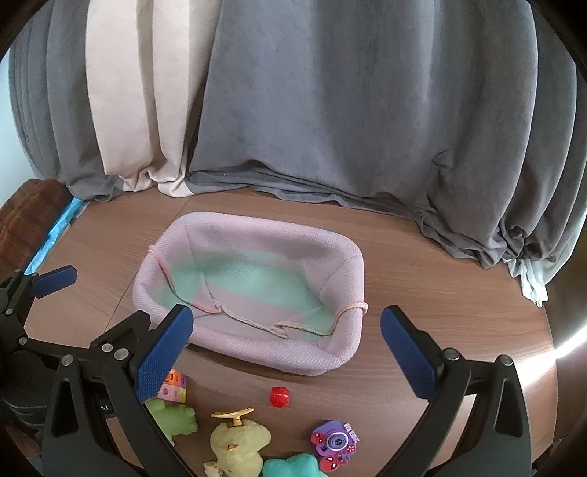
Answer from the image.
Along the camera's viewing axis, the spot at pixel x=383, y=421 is 19.0 centimeters out.
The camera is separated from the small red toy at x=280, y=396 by 19.8 centimeters.
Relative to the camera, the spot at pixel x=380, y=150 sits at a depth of 35.2 centimeters.
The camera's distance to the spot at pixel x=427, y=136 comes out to 29.2 centimeters.
